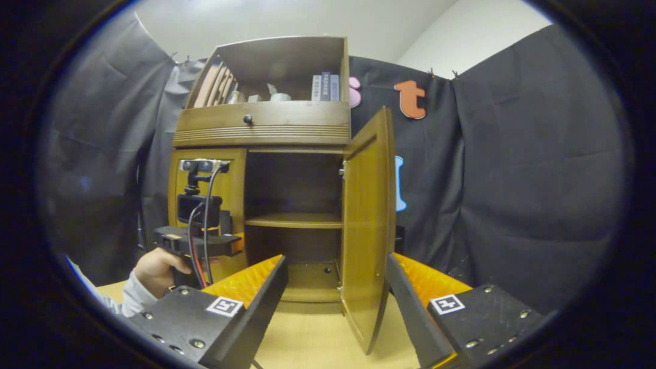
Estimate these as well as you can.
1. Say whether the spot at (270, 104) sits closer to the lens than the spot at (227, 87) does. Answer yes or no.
Yes
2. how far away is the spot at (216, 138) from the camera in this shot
352 mm
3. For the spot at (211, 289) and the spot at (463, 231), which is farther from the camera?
The spot at (463, 231)
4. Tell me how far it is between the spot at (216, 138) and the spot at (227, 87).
484 mm
